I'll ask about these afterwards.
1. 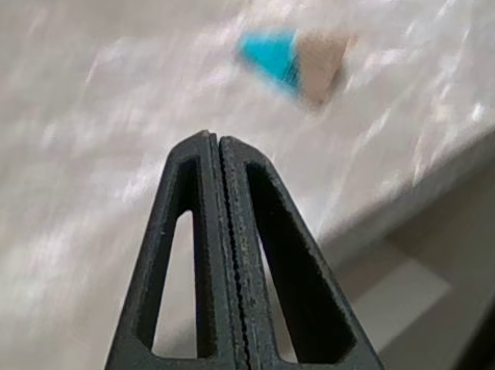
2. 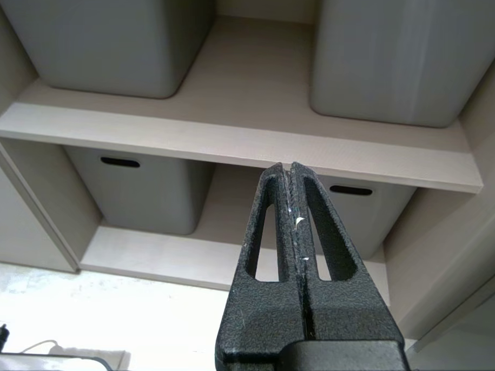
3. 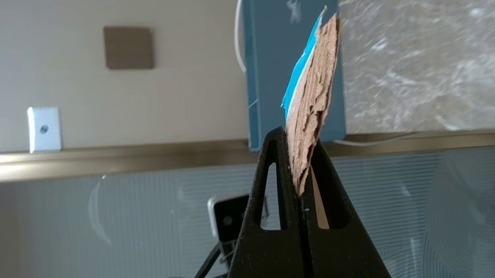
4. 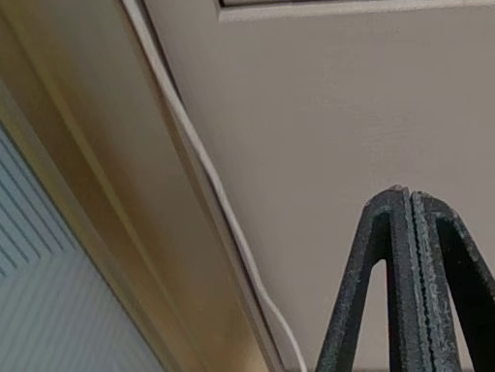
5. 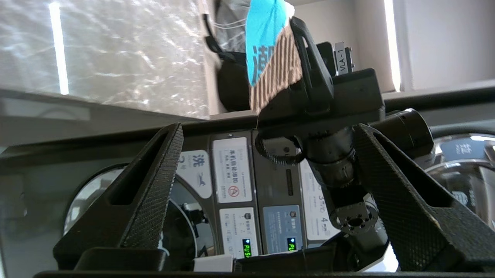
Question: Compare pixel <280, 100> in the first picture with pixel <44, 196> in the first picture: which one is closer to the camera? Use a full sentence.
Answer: Out of pixel <280, 100> in the first picture and pixel <44, 196> in the first picture, closest to the camera is pixel <44, 196> in the first picture.

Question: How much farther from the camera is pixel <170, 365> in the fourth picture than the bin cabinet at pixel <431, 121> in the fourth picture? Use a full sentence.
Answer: Pixel <170, 365> in the fourth picture is more remote from the camera than the bin cabinet at pixel <431, 121> in the fourth picture by 14.4 centimeters.

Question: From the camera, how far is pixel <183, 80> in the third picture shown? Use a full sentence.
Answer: The range from the camera to pixel <183, 80> in the third picture shown is 68.5 centimeters.

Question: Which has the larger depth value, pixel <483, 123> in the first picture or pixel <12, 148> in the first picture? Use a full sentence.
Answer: Between pixel <483, 123> in the first picture and pixel <12, 148> in the first picture, the greater distance from the camera belongs to pixel <483, 123> in the first picture.

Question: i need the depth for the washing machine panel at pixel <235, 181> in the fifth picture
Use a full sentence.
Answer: The camera sees the washing machine panel at pixel <235, 181> in the fifth picture at a depth of 74.9 centimeters.

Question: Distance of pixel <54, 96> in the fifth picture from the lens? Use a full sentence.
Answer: The z-distance from the camera to pixel <54, 96> in the fifth picture is 26.9 centimeters.

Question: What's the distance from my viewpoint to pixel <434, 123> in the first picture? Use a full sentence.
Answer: Measured from the camera, pixel <434, 123> in the first picture is 46.1 centimeters away.

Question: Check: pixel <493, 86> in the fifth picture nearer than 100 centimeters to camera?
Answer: yes

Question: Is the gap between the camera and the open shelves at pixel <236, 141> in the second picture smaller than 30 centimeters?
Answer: no

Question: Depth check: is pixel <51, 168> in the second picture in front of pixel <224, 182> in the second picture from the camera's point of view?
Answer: yes

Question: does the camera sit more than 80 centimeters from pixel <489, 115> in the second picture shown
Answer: no

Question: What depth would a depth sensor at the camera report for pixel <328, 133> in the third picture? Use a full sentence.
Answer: Pixel <328, 133> in the third picture has a depth from the camera of 60.6 centimeters.

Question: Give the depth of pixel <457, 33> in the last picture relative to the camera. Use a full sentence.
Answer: Pixel <457, 33> in the last picture appears at a camera distance of 69.8 centimeters.

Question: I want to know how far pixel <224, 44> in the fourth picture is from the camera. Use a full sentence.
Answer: The image puts pixel <224, 44> in the fourth picture at a depth of 50.7 centimeters.

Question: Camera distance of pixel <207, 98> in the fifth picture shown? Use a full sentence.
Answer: Along the camera's viewing axis, pixel <207, 98> in the fifth picture shown is 75.8 centimeters out.

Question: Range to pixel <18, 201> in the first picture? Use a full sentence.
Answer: Looking through the camera, pixel <18, 201> in the first picture is about 32.7 centimeters away.

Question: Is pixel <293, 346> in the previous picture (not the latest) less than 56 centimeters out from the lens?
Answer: no

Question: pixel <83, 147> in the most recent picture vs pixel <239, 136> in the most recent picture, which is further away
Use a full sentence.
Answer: Of pixel <83, 147> in the most recent picture and pixel <239, 136> in the most recent picture, the one with the larger depth is pixel <83, 147> in the most recent picture.

